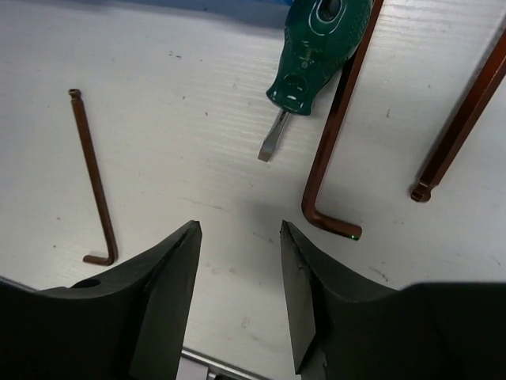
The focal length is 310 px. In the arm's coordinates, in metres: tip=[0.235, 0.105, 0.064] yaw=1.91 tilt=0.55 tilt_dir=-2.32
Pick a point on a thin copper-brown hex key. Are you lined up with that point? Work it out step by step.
Thin copper-brown hex key: pixel (487, 82)
Where the gripper would land: (266, 189)
Error right in the image ≈ 0.102 m
Error up in the image ≈ 0.067 m
Image right, in the arm's axes = (cos(yaw), sin(yaw)) = (cos(1.91), sin(1.91)) = (-0.333, 0.943)
Image up, in the arm's axes = (-sin(yaw), cos(yaw)) = (-0.943, -0.333)
Move = error right × image right + error up × image up = 0.102 × (-0.333, 0.943) + 0.067 × (-0.943, -0.333) = (-0.097, 0.074) m
Goal = tip + move = (0.235, 0.105) + (-0.097, 0.074) = (0.138, 0.179) m
Distance to move = √((-0.097)² + 0.074²) = 0.122 m
Lined up (within 0.02 m)? 0.122 ≥ 0.02, so no
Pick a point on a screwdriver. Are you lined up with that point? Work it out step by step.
Screwdriver: pixel (324, 29)
Where the gripper would land: (266, 189)
Error right in the image ≈ 0.031 m
Error up in the image ≈ 0.087 m
Image right, in the arm's axes = (cos(yaw), sin(yaw)) = (cos(1.91), sin(1.91)) = (-0.333, 0.943)
Image up, in the arm's axes = (-sin(yaw), cos(yaw)) = (-0.943, -0.333)
Move = error right × image right + error up × image up = 0.031 × (-0.333, 0.943) + 0.087 × (-0.943, -0.333) = (-0.092, 0.000) m
Goal = tip + move = (0.235, 0.105) + (-0.092, 0.000) = (0.143, 0.105) m
Distance to move = √((-0.092)² + 0.000²) = 0.092 m
Lined up (within 0.02 m)? 0.092 ≥ 0.02, so no
